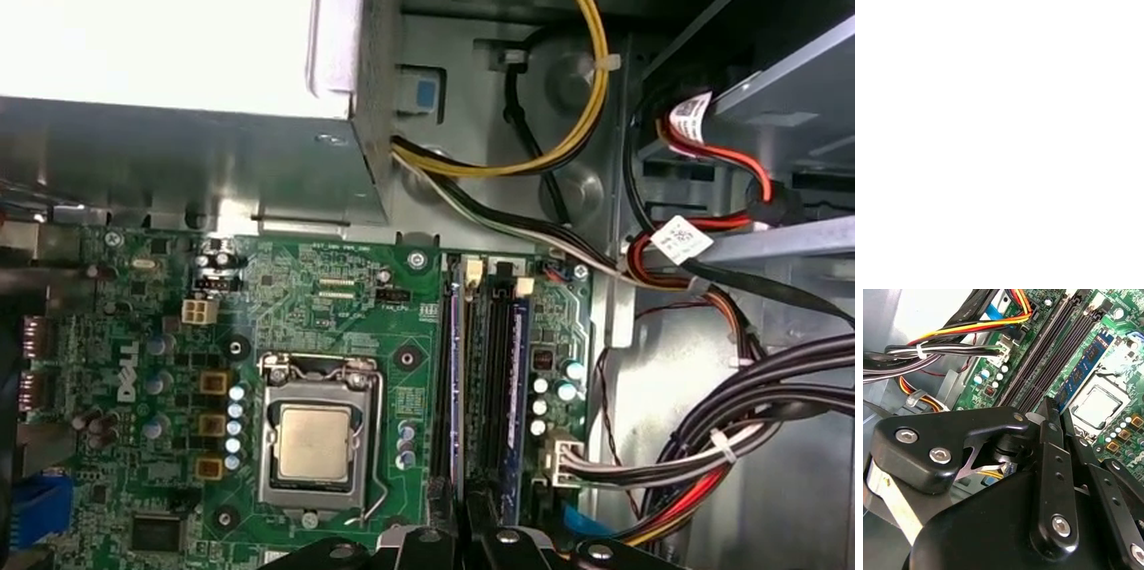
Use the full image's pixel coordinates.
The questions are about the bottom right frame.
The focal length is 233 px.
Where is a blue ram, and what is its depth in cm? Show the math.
Pixel: (1084, 363)
Edge pixels: (1058, 406), (1108, 332)
Size in pixels = sqrt((1108 - 1058)^2 + (406 - 332)^2) = 89 px
Real size: about 5.6 cm
Distance = focal length * real size / size in pixels = 233 * 5.6 / 89 = 14.7 cm
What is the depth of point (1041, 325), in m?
0.195
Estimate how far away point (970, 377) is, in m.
0.223
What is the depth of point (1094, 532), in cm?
7.7
